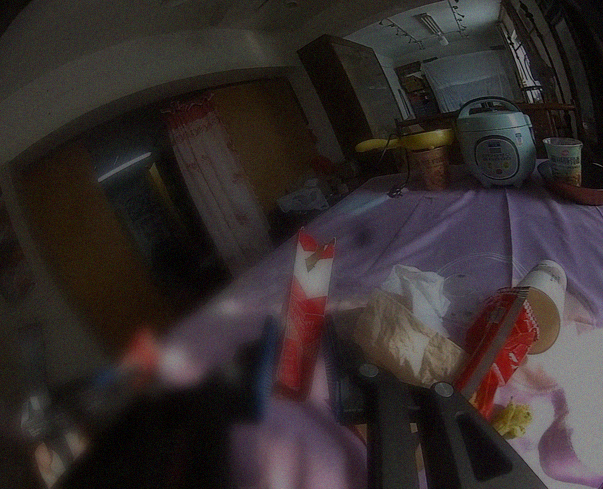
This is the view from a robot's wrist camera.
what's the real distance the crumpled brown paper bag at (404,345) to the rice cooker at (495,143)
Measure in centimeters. 49.9 centimetres
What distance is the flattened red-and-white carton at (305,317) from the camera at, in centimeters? 11.9 centimetres
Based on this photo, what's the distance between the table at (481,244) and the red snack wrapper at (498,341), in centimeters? 24.7 centimetres
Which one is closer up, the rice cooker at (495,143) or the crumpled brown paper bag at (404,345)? The crumpled brown paper bag
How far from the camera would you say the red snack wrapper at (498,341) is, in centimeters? 12.7 centimetres
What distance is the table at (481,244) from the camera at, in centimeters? 31.7 centimetres
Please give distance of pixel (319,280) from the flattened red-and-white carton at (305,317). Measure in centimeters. 2.3 centimetres
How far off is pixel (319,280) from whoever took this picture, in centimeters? 13.4 centimetres
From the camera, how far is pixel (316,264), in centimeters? 13.9 centimetres
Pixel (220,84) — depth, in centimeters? 178.2 centimetres
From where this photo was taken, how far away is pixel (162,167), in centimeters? 341.9 centimetres
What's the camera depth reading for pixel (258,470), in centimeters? 14.4 centimetres
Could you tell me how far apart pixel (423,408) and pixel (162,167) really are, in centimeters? 425.5 centimetres
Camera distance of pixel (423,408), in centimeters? 5.9 centimetres
